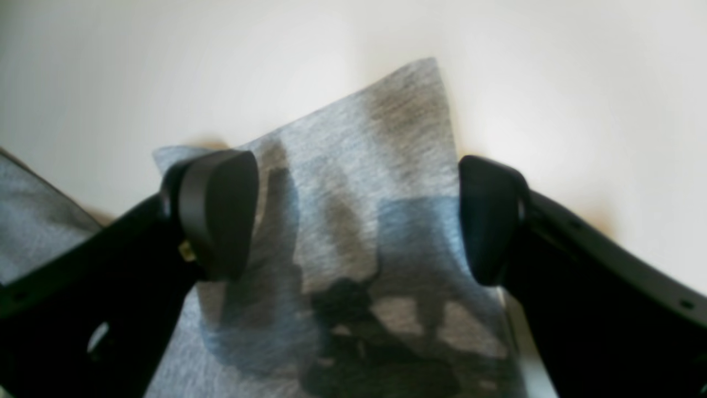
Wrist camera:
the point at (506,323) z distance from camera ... 11.3 cm
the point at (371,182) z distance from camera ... 11.9 cm
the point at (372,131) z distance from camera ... 12.7 cm
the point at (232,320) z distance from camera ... 13.7 cm
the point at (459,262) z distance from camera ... 9.7 cm
